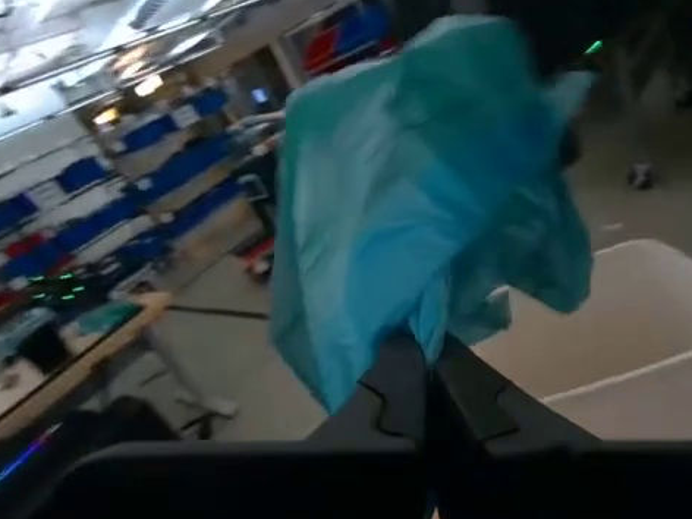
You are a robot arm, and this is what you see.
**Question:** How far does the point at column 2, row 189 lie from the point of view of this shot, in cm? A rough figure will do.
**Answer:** 384 centimeters from the camera.

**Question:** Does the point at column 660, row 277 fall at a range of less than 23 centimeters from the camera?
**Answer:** No

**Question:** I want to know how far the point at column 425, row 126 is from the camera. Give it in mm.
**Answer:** 111 millimeters.

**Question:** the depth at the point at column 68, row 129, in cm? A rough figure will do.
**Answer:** It's 414 centimeters away.

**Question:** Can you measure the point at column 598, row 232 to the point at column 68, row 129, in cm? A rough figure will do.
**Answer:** Estimated: 415 centimeters.

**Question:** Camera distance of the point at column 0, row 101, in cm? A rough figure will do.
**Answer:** Roughly 402 centimeters.

